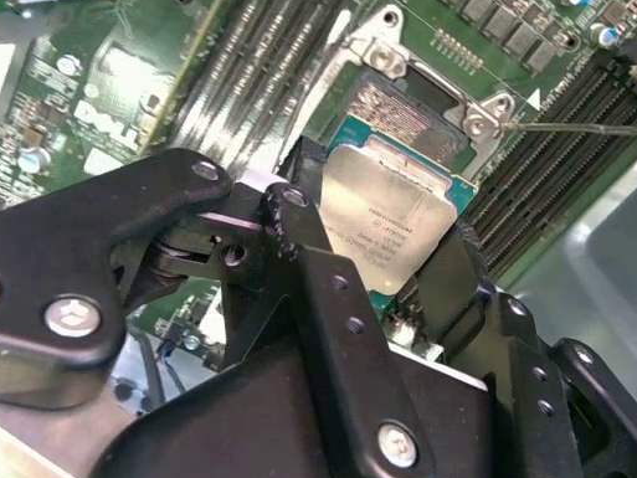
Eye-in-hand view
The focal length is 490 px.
the thin lever seen at (x=586, y=127) depth from viewpoint: 181 mm
distance from camera to the spot at pixel (x=402, y=127): 196 mm
closest to lens, the spot at pixel (x=246, y=338) or the spot at pixel (x=565, y=102): The spot at pixel (x=246, y=338)
distance from the spot at pixel (x=586, y=144) to the thin lever seen at (x=586, y=127): 19 mm
distance between the spot at pixel (x=565, y=102) and the spot at pixel (x=302, y=34): 107 mm
